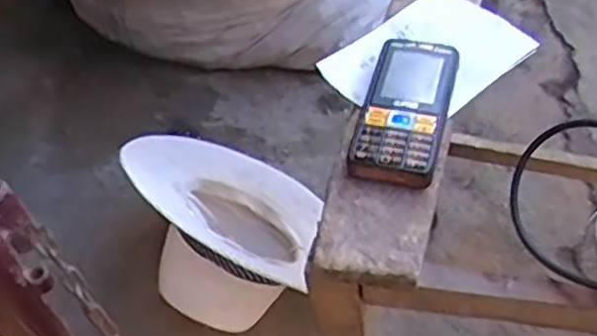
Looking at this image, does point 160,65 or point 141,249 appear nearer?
point 141,249

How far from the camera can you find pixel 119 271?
1.037 metres

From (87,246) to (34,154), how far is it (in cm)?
19.9

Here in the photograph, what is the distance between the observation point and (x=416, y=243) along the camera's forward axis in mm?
457

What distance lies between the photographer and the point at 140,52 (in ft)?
3.854

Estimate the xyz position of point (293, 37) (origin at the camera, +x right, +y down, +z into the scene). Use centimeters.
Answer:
(-0.8, -19.6, 111.6)

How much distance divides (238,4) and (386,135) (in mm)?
643

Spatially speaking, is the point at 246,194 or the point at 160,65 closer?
the point at 246,194

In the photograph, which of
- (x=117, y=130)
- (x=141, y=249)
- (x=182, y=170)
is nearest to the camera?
(x=182, y=170)

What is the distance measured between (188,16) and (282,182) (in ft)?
0.976

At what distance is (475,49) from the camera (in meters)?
0.567

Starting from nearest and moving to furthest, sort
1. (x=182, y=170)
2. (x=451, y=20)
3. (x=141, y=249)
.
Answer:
(x=451, y=20) < (x=182, y=170) < (x=141, y=249)

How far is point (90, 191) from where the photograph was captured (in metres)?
1.069

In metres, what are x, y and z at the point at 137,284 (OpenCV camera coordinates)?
(-0.224, 0.163, 1.040)

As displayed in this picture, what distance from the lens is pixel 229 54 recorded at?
3.778 ft

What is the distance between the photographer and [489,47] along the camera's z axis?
0.567 m

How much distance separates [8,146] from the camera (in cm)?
114.9

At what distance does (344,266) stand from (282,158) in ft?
2.081

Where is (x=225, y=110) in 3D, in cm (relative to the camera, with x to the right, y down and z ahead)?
(-11.2, -8.8, 115.1)

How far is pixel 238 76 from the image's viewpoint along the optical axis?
1186mm

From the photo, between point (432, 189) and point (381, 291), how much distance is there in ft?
0.247

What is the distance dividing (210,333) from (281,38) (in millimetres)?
462
